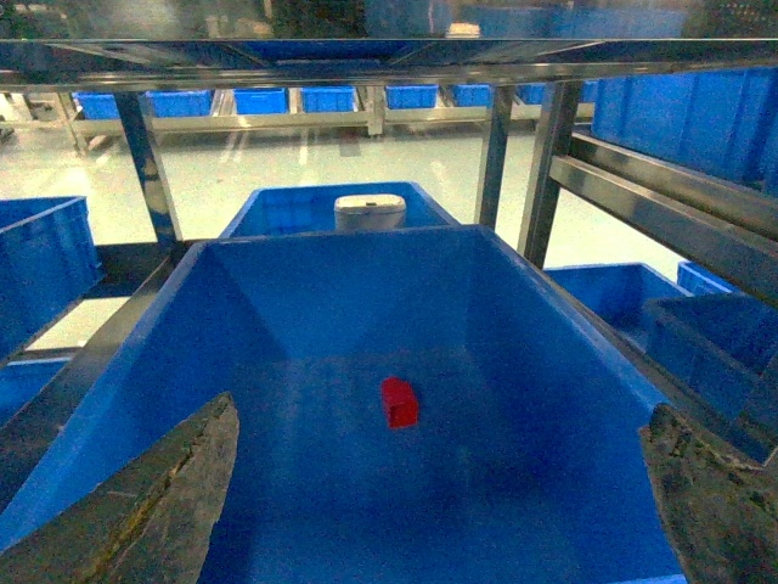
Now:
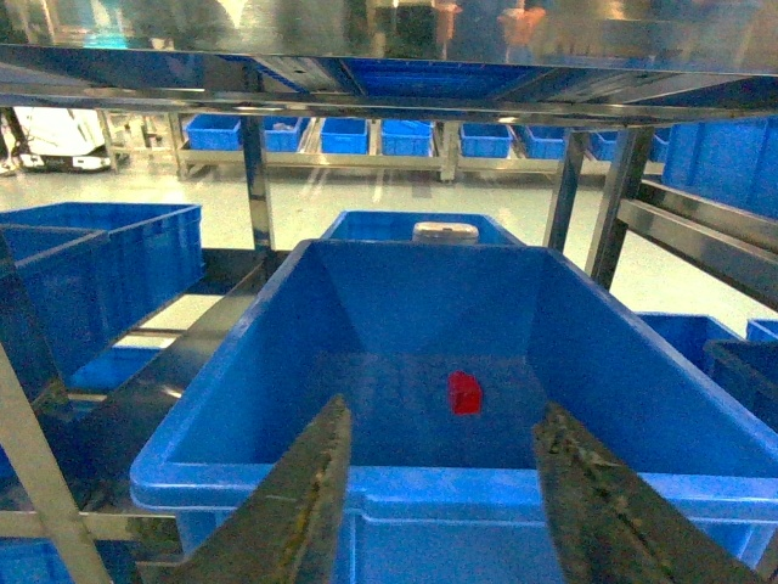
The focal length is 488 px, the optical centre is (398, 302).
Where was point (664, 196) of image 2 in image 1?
[595, 151]
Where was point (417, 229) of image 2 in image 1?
[338, 206]
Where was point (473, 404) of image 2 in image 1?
[410, 415]
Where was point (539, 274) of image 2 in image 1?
[471, 258]
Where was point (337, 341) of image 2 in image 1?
[254, 351]
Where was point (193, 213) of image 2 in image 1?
[76, 207]
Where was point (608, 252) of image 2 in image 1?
[543, 213]
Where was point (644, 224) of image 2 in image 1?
[576, 182]
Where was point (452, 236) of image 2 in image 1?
[377, 211]
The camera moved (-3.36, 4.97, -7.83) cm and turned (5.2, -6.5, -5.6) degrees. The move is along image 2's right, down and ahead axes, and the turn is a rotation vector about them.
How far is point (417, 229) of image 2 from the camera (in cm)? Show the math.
Same point in image 1: (338, 206)
Lens distortion: small
With the camera's turn undone = (338, 206) rotated by (-5.2, 6.5, 5.6) degrees = (401, 249)
Shift in y = 249 - 229 = 20 px
Pixels from centre = 249 - 302 = -53 px
Depth = (focal length × move down - pixels from centre × move ahead) / shift = (488 × 4.97 - (-53) × (-7.83)) / 20 = (2425.36 - 414.99) / 20 = 2010.37 / 20 = 100.5 cm
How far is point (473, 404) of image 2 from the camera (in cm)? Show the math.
Same point in image 1: (410, 415)
Lens distortion: small
With the camera's turn undone = (410, 415) rotated by (-5.2, 6.5, 5.6) degrees = (453, 467)
Shift in y = 467 - 404 = 63 px
Pixels from centre = 467 - 302 = 165 px
Depth = (focal length × move down - pixels from centre × move ahead) / shift = (488 × 4.97 - 165 × (-7.83)) / 63 = (2425.36 - (-1291.95)) / 63 = 3717.31 / 63 = 59.0 cm
